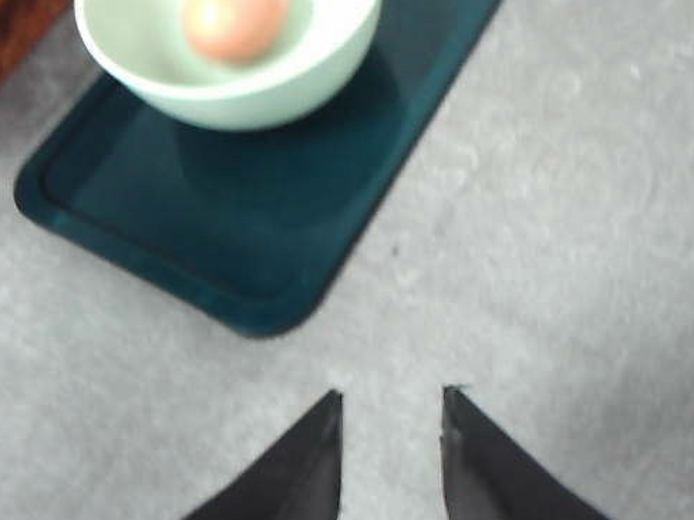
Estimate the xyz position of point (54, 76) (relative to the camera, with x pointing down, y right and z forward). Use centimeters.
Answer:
(-9.7, -15.4, 35.2)

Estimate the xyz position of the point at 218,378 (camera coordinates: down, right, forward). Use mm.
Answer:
(49, -53, 270)

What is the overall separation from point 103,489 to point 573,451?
18.2cm

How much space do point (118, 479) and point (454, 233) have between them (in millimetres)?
168

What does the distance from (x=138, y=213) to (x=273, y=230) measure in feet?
0.21

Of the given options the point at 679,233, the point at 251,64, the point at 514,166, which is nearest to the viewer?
the point at 679,233

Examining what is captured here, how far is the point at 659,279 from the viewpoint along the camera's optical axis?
257mm

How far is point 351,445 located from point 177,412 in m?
0.07

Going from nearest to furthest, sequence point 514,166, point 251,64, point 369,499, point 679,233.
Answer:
point 369,499, point 679,233, point 514,166, point 251,64

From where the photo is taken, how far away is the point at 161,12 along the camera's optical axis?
1.020ft

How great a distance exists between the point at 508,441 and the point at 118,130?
0.921 ft

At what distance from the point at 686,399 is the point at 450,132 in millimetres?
152

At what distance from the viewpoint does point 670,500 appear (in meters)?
0.23

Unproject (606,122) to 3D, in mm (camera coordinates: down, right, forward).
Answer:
(-63, 120, 290)

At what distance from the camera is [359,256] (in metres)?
0.28

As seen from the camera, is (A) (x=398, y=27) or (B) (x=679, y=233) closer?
(B) (x=679, y=233)

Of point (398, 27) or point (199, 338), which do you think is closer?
point (199, 338)

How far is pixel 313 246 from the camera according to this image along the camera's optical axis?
0.928ft

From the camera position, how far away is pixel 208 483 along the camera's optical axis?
254 millimetres

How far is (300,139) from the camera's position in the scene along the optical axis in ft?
1.01

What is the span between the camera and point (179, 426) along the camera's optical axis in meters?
0.27

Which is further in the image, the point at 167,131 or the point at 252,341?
the point at 167,131

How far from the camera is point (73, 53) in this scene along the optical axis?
1.170ft
